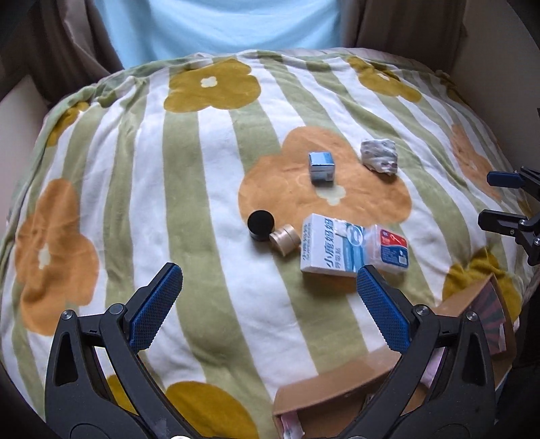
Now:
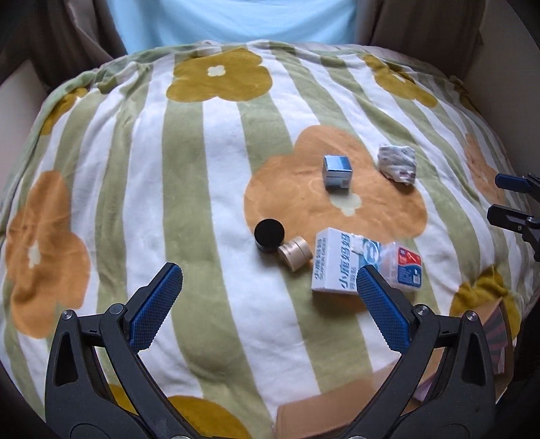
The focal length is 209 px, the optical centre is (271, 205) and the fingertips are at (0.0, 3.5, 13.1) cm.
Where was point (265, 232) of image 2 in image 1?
[257, 222]
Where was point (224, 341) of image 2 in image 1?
[224, 322]
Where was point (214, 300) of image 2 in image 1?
[214, 285]
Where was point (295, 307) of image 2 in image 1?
[287, 288]
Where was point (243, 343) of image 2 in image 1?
[241, 324]
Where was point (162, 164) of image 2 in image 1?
[163, 169]
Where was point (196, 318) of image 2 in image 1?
[198, 302]
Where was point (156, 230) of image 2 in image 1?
[160, 227]
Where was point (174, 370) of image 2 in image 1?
[178, 354]
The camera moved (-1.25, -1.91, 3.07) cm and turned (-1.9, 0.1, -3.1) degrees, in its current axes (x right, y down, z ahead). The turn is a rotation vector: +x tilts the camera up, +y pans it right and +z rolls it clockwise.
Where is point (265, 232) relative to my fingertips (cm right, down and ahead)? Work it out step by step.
Same point in image 1: (257, 222)
Lens distortion: small
Corrected for the turn = (257, 222) rotated by (1.9, -0.1, 3.1) degrees = (256, 214)
Shift in y = 214 - 232 = -18 px
Pixels from centre = 214 - 205 = 9 px
Depth = (focal length * move down - pixels from centre * move ahead) / shift = (209 * (-1.91) - 9 * 3.07) / (-18) = (-399.19 - 27.63) / (-18) = -426.82 / (-18) = 23.7 cm
Right of the camera = (x - centre x) * depth / focal length = (265 - 271) * 23.7 / 209 = -0.7 cm
Down from the camera = (y - centre y) * depth / focal length = (232 - 205) * 23.7 / 209 = 3.1 cm
From the fingertips = (right, down, depth) - fingertips = (-0.7, 3.1, 23.7) - (0.0, 3.5, 13.1) = (-0.7, -0.4, 10.6) cm
Between the fingers? no
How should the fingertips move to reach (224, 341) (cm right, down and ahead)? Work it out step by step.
Same point in image 1: (224, 322)
Lens distortion: too large to triangulate
Depth by eye ~ 18.6 cm
Right of the camera ~ -5.0 cm
Down from the camera ~ 14.6 cm
From the fingertips = (right, down, depth) - fingertips = (-5.0, 14.6, 18.6) - (0.0, 3.5, 13.1) = (-5.0, 11.1, 5.5) cm
Between the fingers? no
